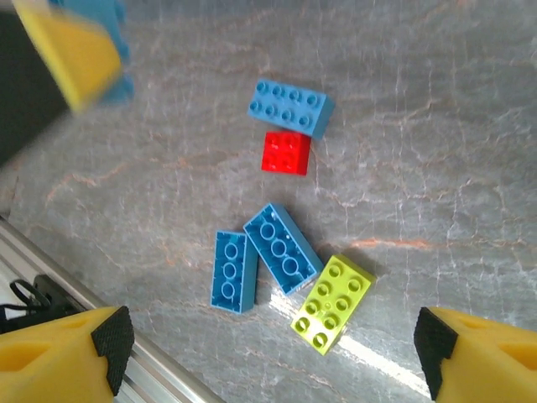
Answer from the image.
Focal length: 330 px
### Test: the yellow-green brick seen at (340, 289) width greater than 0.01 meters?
yes

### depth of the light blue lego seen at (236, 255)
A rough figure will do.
0.27 meters

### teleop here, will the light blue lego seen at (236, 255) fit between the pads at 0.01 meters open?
no

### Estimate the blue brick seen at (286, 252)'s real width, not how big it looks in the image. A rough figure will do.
0.04 meters

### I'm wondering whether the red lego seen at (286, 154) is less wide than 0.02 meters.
no

